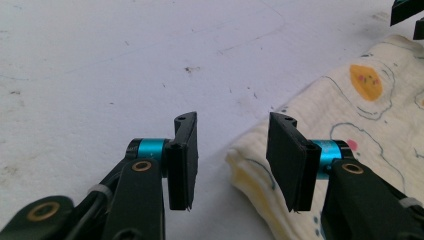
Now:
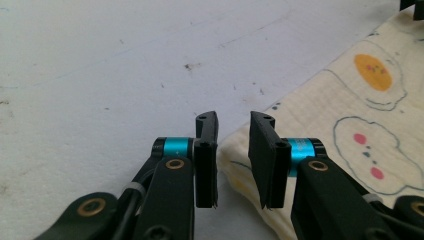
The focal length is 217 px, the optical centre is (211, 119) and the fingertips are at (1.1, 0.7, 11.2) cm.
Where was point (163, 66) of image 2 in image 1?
[165, 68]
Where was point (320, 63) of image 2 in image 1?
[310, 73]
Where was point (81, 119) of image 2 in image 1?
[87, 111]
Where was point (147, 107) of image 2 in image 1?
[149, 104]
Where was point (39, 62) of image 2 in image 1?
[49, 57]
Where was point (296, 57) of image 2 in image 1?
[288, 66]
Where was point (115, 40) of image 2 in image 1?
[121, 41]
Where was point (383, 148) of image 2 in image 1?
[369, 155]
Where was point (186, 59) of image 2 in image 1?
[186, 62]
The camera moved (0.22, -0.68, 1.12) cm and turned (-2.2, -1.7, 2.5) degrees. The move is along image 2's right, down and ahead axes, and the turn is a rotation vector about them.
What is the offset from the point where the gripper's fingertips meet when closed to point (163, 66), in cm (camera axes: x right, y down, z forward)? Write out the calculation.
Match in image 1: (165, 68)
Lens distortion: small
Without the rotation = (165, 68) rotated by (2.2, 1.7, -2.5) degrees = (169, 61)
Shift in x = 169 - 163 = 6 px, too small to triangulate
Depth by eye ≈ 16.4 cm
Right of the camera = (x - centre x) * depth / focal length = (163 - 211) * 16.4 / 217 = -3.6 cm
Down from the camera = (y - centre y) * depth / focal length = (66 - 119) * 16.4 / 217 = -4.0 cm
Offset = (right, down, depth) - fingertips = (-3.6, -4.0, 16.4) - (1.1, 0.7, 11.2) = (-4.7, -4.7, 5.2) cm
Between the fingers? no
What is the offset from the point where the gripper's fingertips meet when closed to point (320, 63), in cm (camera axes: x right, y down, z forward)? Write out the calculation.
Match in image 1: (310, 73)
Lens distortion: small
Without the rotation = (310, 73) rotated by (2.2, 1.7, -2.5) degrees = (317, 59)
Shift in y = 59 - 63 = -4 px, too small to triangulate
Depth by eye ≈ 20.4 cm
Right of the camera ≈ 10.4 cm
Down from the camera ≈ -5.3 cm
Offset = (right, down, depth) - fingertips = (10.4, -5.3, 20.4) - (1.1, 0.7, 11.2) = (9.3, -6.0, 9.2) cm
Between the fingers? no
